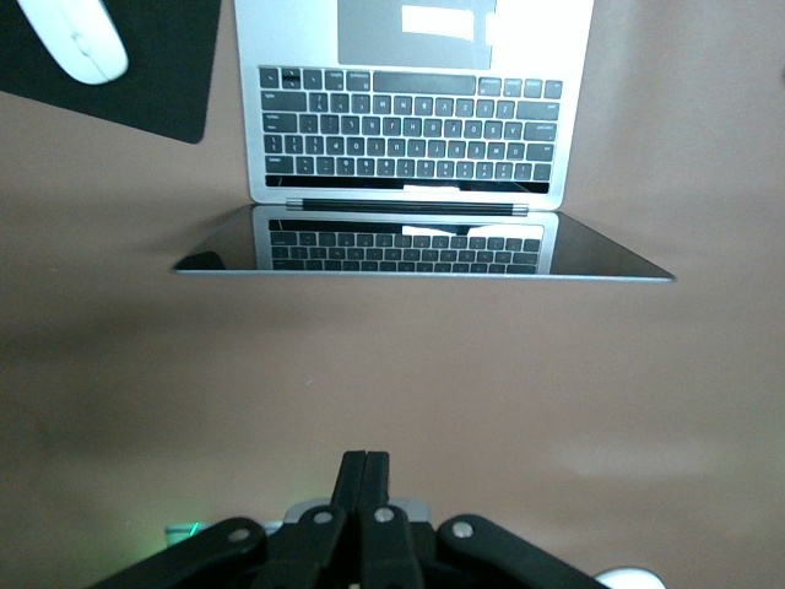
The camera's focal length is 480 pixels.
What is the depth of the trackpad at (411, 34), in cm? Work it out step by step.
Real size ≈ 12.7 cm
Edge pixels: (339, 34), (485, 34)
Apparent size = 485 - 339 = 146 px
Distance from the camera = focal length * real size / apparent size = 480 * 12.7 / 146 = 41.8 cm
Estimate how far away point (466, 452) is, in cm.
58.5
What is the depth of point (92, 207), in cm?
45.1
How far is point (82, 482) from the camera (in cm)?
56.8
